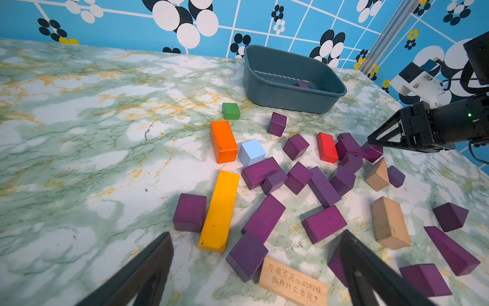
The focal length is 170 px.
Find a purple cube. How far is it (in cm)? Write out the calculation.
Position in the image: (191, 205)
Edge pixels: (175, 210), (204, 215)
Apparent size = √((204 - 175)² + (215 - 210)²) = 29 px
Actual size ≈ 3.1 cm
Depth = focal length × actual size / apparent size = 170 × 3.1 / 29 = 18.2 cm
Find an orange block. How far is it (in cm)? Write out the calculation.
Position in the image: (223, 140)
Edge pixels: (218, 121), (228, 161)
Apparent size = √((228 - 218)² + (161 - 121)²) = 41 px
Actual size ≈ 6.4 cm
Depth = focal length × actual size / apparent size = 170 × 6.4 / 41 = 26.5 cm
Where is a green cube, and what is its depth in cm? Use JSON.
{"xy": [231, 113], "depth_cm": 32.9}
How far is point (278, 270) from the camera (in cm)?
18.6
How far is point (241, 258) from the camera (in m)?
0.174
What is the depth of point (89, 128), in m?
0.246
